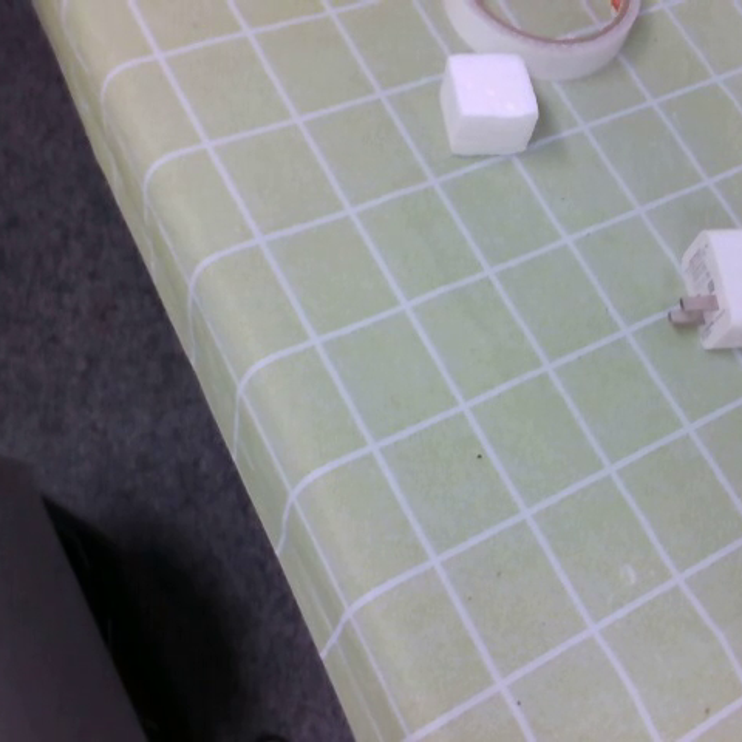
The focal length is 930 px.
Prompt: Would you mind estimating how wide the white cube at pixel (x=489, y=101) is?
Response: about 4.0 centimetres

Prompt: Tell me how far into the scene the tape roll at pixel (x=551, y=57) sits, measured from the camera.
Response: about 41.6 centimetres

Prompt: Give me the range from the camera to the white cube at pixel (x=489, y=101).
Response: about 38.1 centimetres

